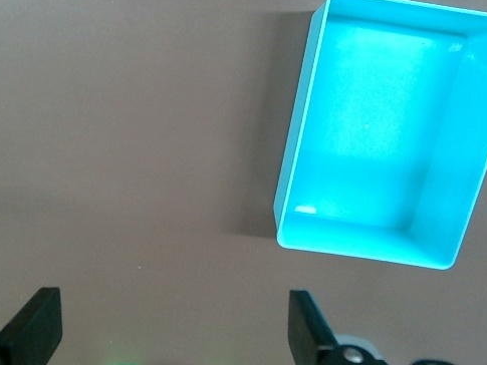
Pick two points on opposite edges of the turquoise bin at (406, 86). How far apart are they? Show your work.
Actual span ≈ 31.6 cm
Edges: (372, 258), (424, 3)
Apparent span = √((424 − 372)² + (258 − 3)²) = 260 px
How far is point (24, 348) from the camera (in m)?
0.12
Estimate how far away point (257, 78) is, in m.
0.56
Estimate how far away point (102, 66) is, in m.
0.56
